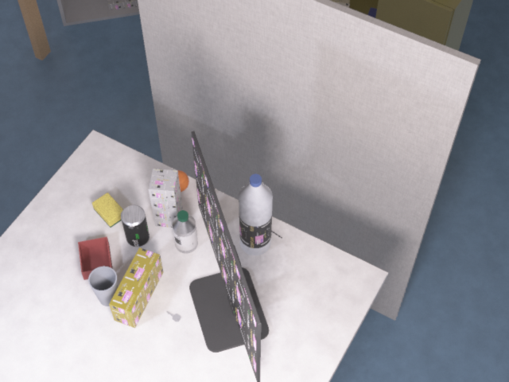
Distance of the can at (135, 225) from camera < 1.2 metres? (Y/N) N
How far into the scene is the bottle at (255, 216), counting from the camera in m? around 2.16 metres
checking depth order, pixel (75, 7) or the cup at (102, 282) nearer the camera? the cup at (102, 282)
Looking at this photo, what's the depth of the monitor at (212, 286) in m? around 2.27 metres
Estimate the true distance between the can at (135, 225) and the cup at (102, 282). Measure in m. around 0.18 metres
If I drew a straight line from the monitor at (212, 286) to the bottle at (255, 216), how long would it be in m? around 0.25 metres
